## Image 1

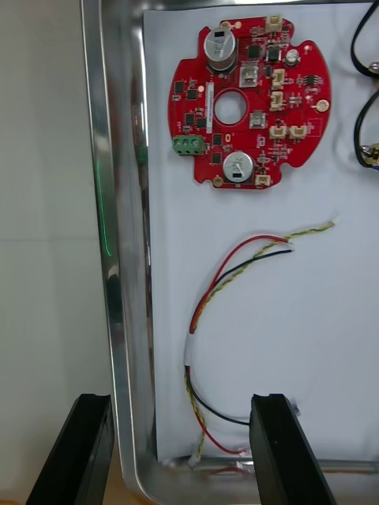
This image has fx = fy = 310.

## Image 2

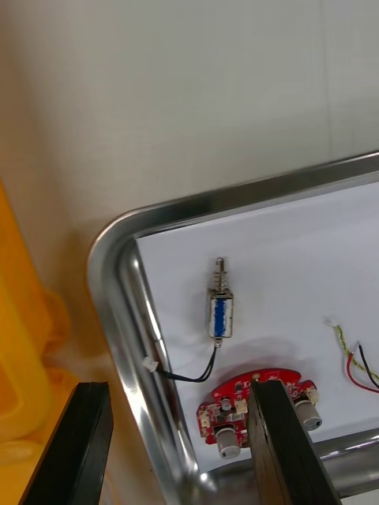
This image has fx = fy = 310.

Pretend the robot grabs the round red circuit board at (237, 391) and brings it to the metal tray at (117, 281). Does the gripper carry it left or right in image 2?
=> left
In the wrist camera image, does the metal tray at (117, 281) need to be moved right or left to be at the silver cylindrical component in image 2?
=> right
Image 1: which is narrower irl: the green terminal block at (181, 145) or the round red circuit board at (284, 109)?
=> the green terminal block
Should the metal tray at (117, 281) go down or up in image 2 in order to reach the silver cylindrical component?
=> down
